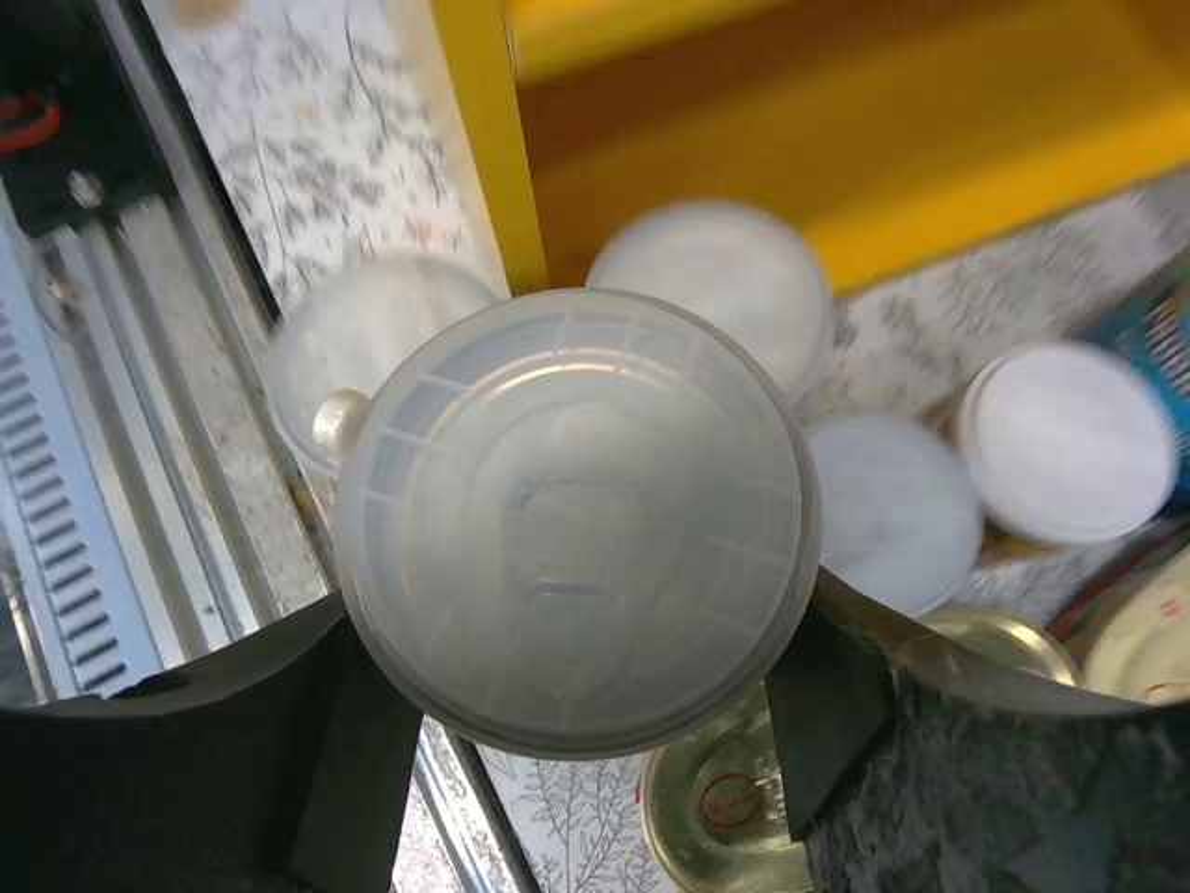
If the arm slides the blue can at (1146, 330) to the left in the image, does that move it away from or toward the lid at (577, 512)? -> toward
Sliding a ruler held flat across the picture from its top edge downward, which of the blue can at (1146, 330) or the lid does the ruler reach first? -> the blue can
A person stands across from the camera looking straight at it. To that person, is the lid on the right or left side of the blue can at (1146, 330)? -> right
Starting from the centre of the picture, which direction leads away from the white-lidded can at (1060, 432), right or left? -> left
Swinging the camera to the right, is the white-lidded can at (1060, 432) lost from view later or earlier than the middle of the current shot? -> later
